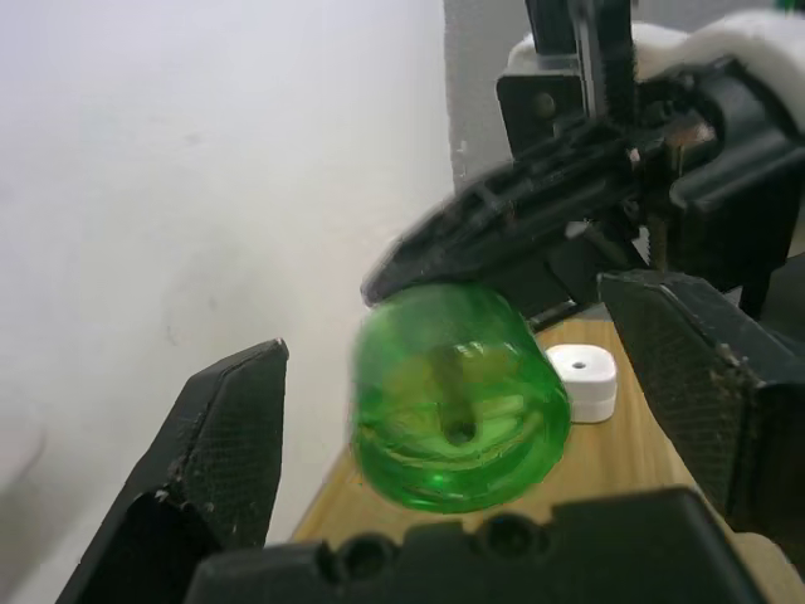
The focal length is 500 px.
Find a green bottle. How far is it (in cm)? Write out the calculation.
Pixel: (462, 408)
Edge pixels: (460, 286), (460, 511)
Span in pixels = 511 - 286 = 225 px
Real span ~ 4.8 cm
Distance = focal length * real span / span in pixels = 500 * 4.8 / 225 = 10.7 cm
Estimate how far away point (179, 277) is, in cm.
25.8
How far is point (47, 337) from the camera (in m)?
0.192
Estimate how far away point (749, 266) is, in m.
0.119
